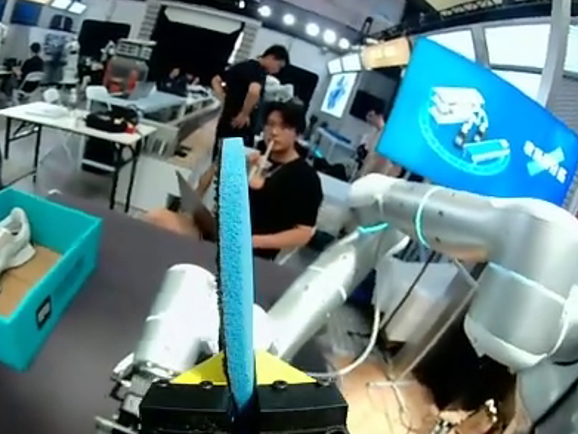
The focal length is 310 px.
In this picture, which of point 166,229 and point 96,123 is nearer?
point 166,229

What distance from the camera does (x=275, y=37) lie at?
5.369 metres

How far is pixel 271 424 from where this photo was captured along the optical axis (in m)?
0.070

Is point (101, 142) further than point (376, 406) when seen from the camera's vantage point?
Yes

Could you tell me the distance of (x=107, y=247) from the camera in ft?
2.472

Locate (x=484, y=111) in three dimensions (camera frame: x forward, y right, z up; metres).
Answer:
(1.215, 0.940, 0.499)

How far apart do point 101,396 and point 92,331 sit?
0.154 m

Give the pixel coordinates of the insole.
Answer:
(235,238)

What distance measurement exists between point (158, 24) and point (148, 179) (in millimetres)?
4455

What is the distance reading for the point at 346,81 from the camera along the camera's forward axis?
577.6 cm

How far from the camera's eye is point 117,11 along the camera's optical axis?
455.1 cm

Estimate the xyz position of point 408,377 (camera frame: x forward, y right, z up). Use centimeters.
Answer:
(187.8, 87.7, -109.7)

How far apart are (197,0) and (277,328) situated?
6348 millimetres

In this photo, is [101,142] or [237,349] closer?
[237,349]

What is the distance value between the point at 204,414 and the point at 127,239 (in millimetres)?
881

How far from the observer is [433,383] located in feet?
6.203

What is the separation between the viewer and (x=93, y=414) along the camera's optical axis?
1.177 feet

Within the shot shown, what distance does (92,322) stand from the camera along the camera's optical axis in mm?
522
